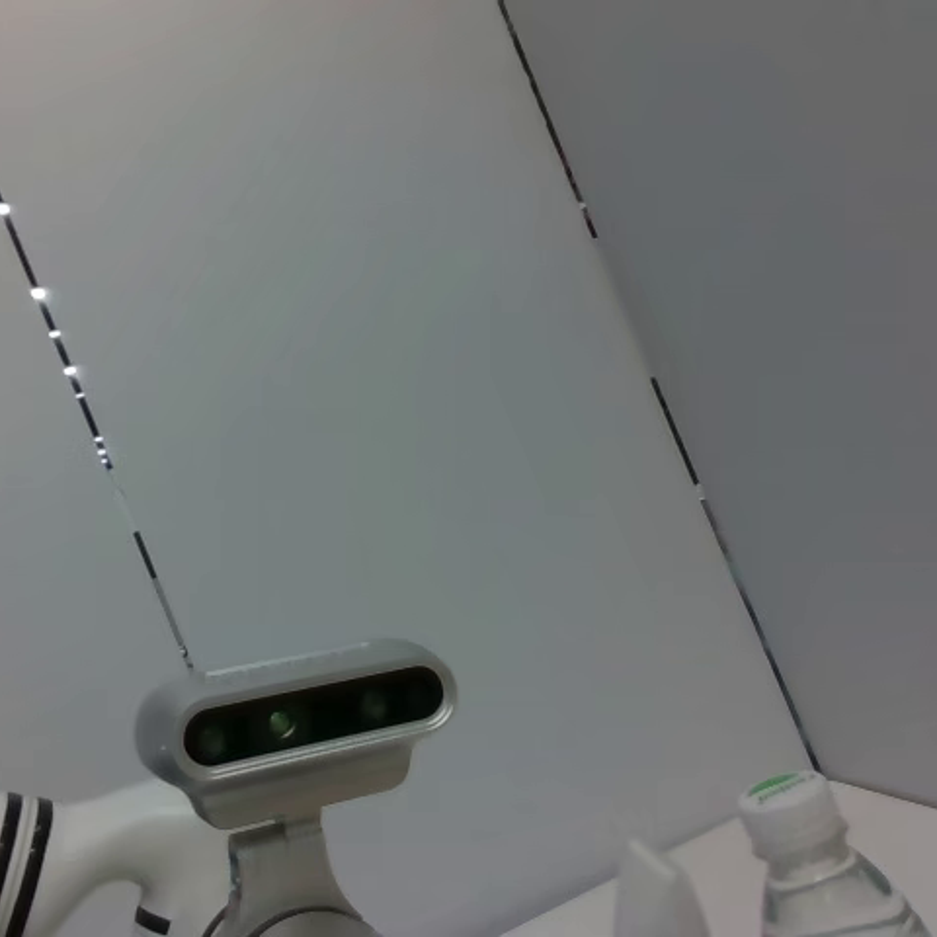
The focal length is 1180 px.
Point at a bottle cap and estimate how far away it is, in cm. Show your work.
Pixel: (789, 811)
Edges: (747, 829), (833, 796)
Span in pixels = √((833 - 747)² + (829 - 796)²) = 92 px
Real span ≈ 3.0 cm
Distance from the camera = focal length · real span / span in pixels = 1180 · 3.0 / 92 = 38.5 cm
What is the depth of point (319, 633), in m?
0.833
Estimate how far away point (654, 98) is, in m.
0.745
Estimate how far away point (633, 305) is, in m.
0.870
